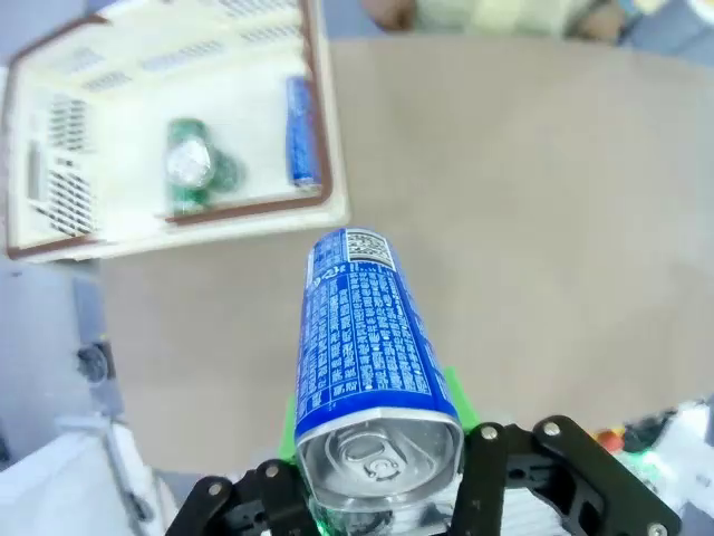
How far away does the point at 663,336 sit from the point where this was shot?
54 centimeters
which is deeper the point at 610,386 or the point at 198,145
the point at 610,386
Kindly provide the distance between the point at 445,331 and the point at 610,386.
30 centimeters
